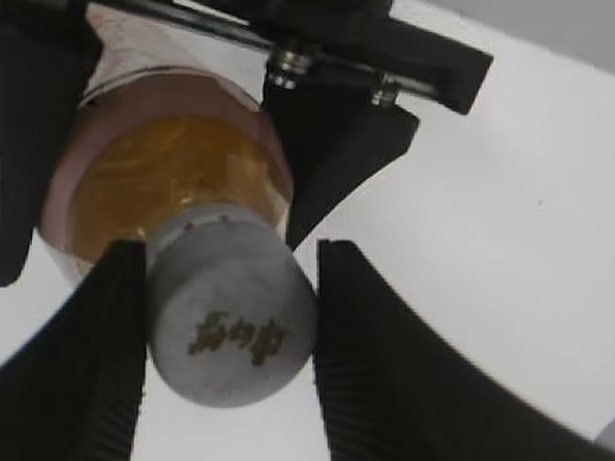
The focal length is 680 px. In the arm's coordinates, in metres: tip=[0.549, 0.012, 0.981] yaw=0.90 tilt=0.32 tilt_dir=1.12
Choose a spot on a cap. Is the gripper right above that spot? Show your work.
Cap: at (232, 321)
Spot straight below the gripper: (233, 296)
Error right in the image ~ -0.005 m
Error up in the image ~ 0.003 m
Image right, in the arm's axes = (cos(yaw), sin(yaw)) = (cos(0.90), sin(0.90)) = (0.622, 0.783)
Image up, in the arm's axes = (-sin(yaw), cos(yaw)) = (-0.783, 0.622)
Move = error right * image right + error up * image up = -0.005 * (0.622, 0.783) + 0.003 * (-0.783, 0.622) = (-0.005, -0.002) m
Target = tip + move = (0.549, 0.012) + (-0.005, -0.002) = (0.544, 0.010) m
Distance to move = sqrt((-0.005)**2 + (-0.002)**2) = 0.005 m
Lined up (within 0.02 m)? 0.005 < 0.02, so yes
